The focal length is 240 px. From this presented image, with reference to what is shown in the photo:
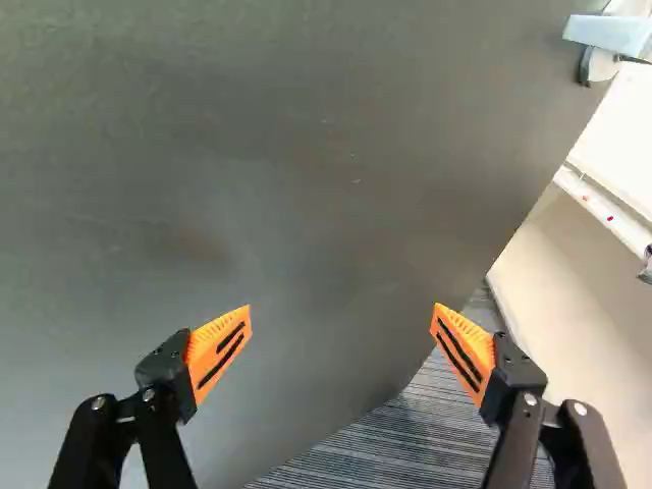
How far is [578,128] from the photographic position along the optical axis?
11.91 inches

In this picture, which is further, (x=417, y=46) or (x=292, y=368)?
(x=292, y=368)

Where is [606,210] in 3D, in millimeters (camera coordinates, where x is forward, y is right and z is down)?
(643, 745, -122)

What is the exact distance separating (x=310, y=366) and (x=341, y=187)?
0.304 m

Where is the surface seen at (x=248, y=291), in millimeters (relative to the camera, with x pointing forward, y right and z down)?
(221, -79, 34)

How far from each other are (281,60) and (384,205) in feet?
0.458

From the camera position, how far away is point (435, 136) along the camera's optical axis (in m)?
0.205

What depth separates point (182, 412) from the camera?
0.371 ft

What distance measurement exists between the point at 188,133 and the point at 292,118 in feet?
0.191

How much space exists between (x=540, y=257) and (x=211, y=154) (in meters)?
1.363

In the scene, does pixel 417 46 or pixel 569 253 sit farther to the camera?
pixel 569 253

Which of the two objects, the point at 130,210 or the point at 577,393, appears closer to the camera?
the point at 130,210

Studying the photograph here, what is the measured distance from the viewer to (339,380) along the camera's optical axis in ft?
1.613

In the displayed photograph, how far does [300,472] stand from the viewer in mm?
711

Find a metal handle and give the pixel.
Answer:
(611, 36)

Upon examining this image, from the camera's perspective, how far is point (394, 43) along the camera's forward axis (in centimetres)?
14.4

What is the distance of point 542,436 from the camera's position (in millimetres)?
98

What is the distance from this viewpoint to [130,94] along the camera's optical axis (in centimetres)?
10.8
